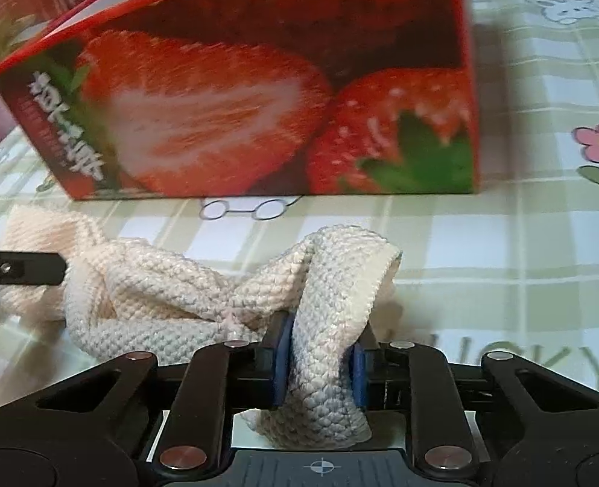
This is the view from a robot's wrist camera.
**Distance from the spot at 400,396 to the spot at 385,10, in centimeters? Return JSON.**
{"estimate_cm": 13.4}

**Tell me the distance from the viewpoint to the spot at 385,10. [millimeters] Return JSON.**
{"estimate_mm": 150}

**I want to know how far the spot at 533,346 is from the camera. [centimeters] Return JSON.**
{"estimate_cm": 14.6}

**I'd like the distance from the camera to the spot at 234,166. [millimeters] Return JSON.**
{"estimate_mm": 244}

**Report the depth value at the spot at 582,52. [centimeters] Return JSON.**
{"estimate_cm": 26.1}

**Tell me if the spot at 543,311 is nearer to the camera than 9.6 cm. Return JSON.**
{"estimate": false}

